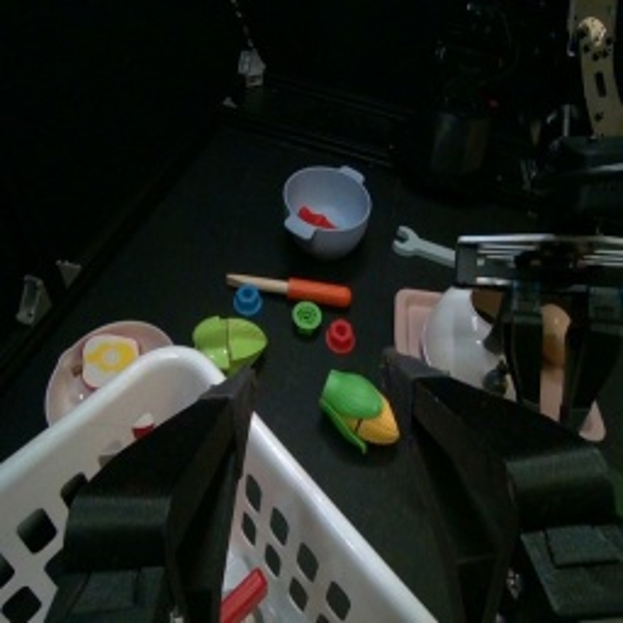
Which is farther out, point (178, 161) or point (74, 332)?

It's point (178, 161).

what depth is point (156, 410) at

It's 27.5 cm away.

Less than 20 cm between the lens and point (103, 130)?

No

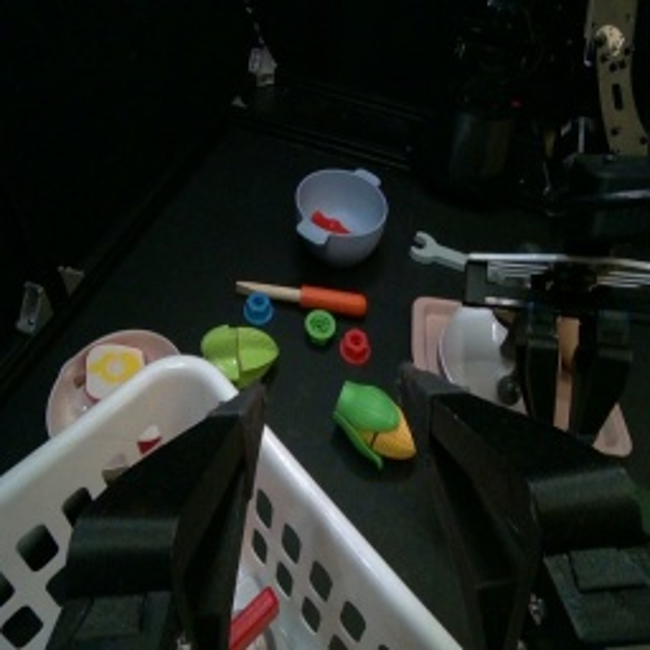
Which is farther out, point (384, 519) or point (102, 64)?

It's point (102, 64).

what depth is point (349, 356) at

It's 43.4 cm away.

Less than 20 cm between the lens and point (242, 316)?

No

